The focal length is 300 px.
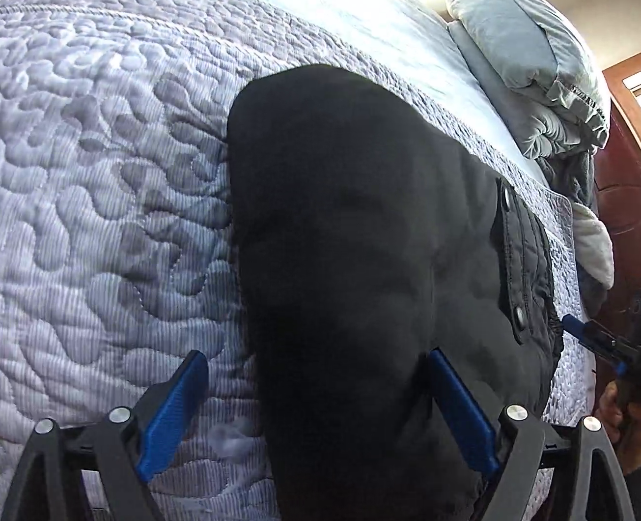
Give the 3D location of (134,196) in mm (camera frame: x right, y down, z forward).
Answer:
(-74, -26, 101)

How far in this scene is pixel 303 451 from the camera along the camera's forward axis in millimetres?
90

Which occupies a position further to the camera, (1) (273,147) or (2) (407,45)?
(2) (407,45)

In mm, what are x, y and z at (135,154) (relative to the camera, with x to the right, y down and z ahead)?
(-79, -46, 106)

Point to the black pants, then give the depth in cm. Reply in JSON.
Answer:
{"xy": [356, 268], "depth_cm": 10.1}

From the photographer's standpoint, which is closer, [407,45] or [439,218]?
[439,218]

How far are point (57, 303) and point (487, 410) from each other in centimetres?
14.0

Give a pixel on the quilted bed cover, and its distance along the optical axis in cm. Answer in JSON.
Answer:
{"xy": [71, 209], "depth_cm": 8.3}

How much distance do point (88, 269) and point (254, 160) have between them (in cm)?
7.8

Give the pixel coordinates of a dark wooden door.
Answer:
(631, 209)

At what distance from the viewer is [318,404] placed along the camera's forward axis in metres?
0.092

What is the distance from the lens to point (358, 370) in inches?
3.67

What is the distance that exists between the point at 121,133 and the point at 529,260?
284 mm

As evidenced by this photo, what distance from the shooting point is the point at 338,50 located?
27.0 centimetres

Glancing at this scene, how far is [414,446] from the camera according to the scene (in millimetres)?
91

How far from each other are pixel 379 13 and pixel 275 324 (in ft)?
2.203

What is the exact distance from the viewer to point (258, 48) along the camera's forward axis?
0.186 m

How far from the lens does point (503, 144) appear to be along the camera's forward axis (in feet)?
1.893

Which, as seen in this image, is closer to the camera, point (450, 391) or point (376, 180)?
point (450, 391)

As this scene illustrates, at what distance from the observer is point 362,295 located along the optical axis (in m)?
0.099
